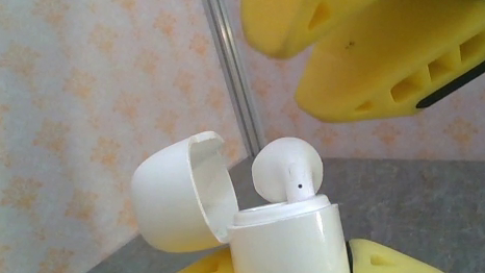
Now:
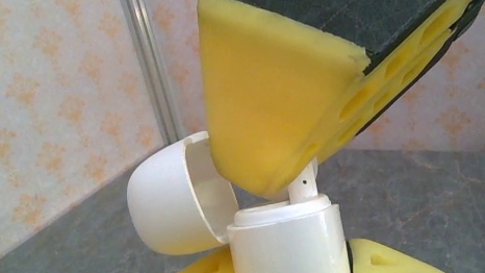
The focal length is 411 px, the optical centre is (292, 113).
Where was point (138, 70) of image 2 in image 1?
[224, 85]
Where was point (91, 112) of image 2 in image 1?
[183, 124]
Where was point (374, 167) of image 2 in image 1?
[462, 178]
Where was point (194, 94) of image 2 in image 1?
[276, 107]
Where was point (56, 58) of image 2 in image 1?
[154, 76]
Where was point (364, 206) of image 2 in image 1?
[453, 218]
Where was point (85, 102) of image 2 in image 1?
[178, 116]
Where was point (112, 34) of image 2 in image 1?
[201, 53]
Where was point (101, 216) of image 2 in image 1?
hidden
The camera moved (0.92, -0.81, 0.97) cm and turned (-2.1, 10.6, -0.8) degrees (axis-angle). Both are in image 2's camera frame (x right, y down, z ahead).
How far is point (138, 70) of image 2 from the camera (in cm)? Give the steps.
In image 1: (224, 85)
Lens distortion: small
Without the rotation = (224, 85) rotated by (2.1, -10.6, 0.8) degrees = (143, 66)
Parallax in x = 143 - 138 = 5 px, too small to triangulate
Depth ≈ 90.5 cm
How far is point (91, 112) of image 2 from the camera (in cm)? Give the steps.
In image 1: (183, 124)
Lens distortion: small
Without the rotation = (183, 124) rotated by (2.1, -10.6, 0.8) degrees = (96, 107)
Parallax in x = 96 - 91 = 5 px, too small to triangulate
Depth ≈ 79.1 cm
